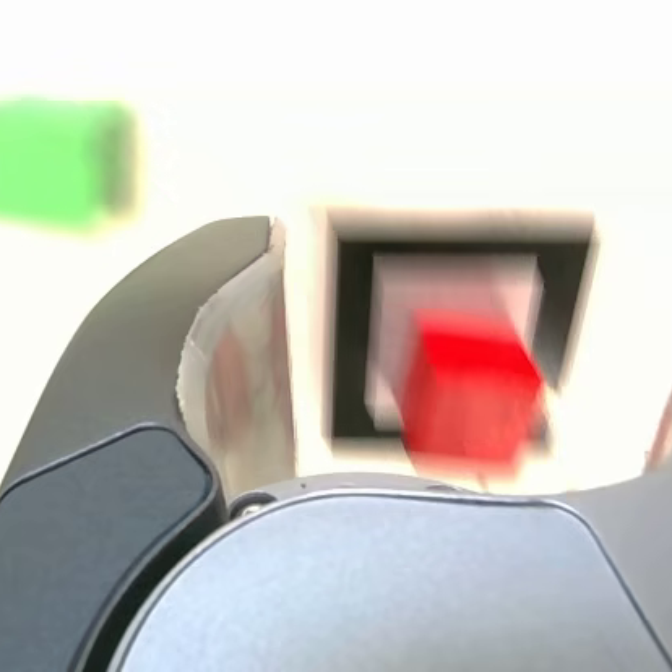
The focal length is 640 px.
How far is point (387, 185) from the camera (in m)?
0.22
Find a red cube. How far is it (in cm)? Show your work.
Position in the image: (463, 388)
Endpoints: (466, 468), (480, 314)
Apparent size = sqrt((480 - 466)^2 + (468 - 314)^2) = 155 px
Actual size ≈ 5.7 cm
Distance from the camera = focal length * actual size / apparent size = 640 * 5.7 / 155 = 23.5 cm
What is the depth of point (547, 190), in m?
0.21
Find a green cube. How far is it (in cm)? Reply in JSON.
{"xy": [51, 161], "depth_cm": 18.3}
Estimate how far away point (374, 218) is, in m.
0.23
